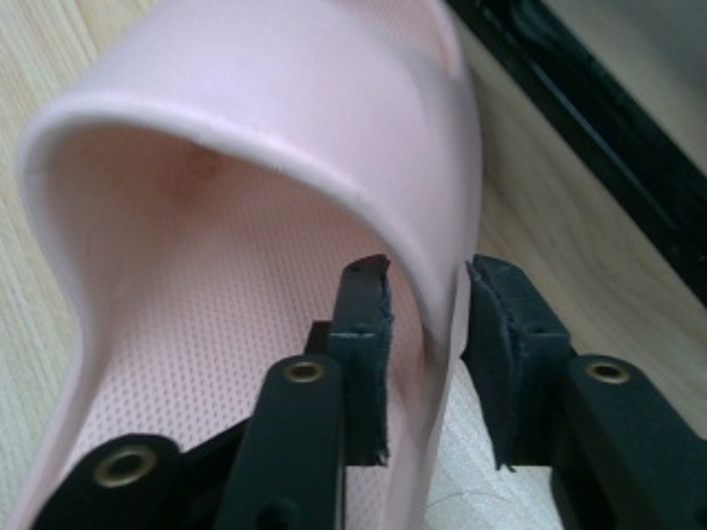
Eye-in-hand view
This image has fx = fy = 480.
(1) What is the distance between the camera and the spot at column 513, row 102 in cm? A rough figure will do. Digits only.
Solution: 19
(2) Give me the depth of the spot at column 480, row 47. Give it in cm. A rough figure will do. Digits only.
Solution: 20
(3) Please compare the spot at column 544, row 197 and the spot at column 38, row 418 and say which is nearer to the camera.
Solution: spot at column 38, row 418
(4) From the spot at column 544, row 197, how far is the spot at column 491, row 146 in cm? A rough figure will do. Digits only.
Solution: 3
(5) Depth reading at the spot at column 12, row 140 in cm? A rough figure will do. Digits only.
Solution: 17
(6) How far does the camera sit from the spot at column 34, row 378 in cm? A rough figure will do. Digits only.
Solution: 14
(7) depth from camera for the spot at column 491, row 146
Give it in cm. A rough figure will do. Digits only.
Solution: 18
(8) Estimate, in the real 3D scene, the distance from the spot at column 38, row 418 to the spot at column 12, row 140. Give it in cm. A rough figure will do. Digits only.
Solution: 10
